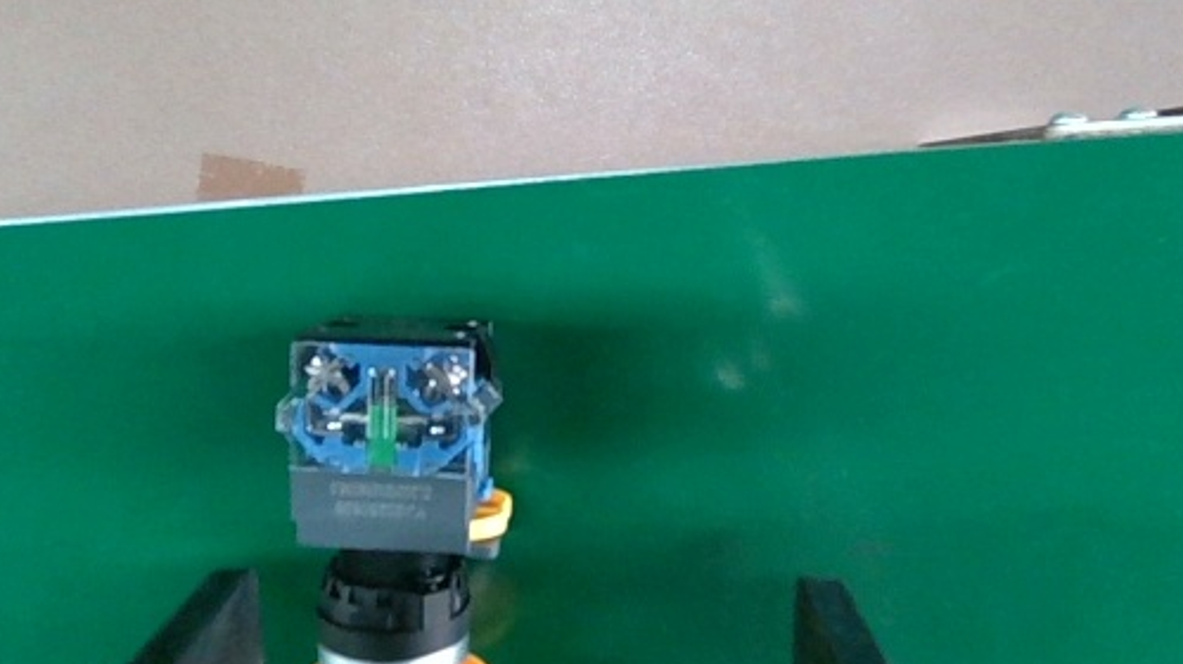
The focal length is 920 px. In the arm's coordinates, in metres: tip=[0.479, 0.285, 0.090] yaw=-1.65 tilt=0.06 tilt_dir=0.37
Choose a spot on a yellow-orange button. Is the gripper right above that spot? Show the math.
Yellow-orange button: pixel (394, 558)
Spot straight below the gripper: (546, 550)
Gap right in the image ≈ -0.025 m
Gap up in the image ≈ 0.010 m
Image right, in the arm's axes = (cos(yaw), sin(yaw)) = (cos(-1.65), sin(-1.65)) = (-0.079, -0.997)
Image up, in the arm's axes = (-sin(yaw), cos(yaw)) = (0.997, -0.079)
Move = gap right * image right + gap up * image up = -0.025 * (-0.079, -0.997) + 0.010 * (0.997, -0.079) = (0.012, 0.024) m
New position = tip + move = (0.479, 0.285) + (0.012, 0.024) = (0.491, 0.309) m
Length of the move = sqrt(0.012^2 + 0.024^2) = 0.027 m
Lined up (within 0.02 m)? 0.027 >= 0.02, so no
